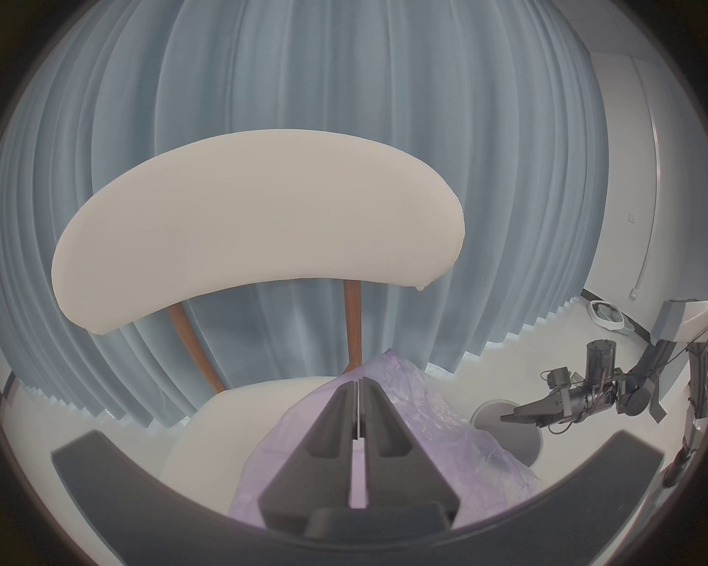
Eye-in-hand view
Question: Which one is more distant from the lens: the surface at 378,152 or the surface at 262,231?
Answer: the surface at 262,231

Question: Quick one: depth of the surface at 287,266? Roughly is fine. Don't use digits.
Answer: twenty-four centimetres

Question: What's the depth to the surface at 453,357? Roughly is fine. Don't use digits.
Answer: seventy-two centimetres

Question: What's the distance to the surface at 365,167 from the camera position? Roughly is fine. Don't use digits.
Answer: eighteen centimetres

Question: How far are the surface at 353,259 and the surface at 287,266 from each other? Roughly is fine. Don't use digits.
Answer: nine centimetres

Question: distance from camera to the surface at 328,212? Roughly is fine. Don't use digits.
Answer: twenty centimetres

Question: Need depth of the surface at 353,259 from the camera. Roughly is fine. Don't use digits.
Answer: twenty-three centimetres

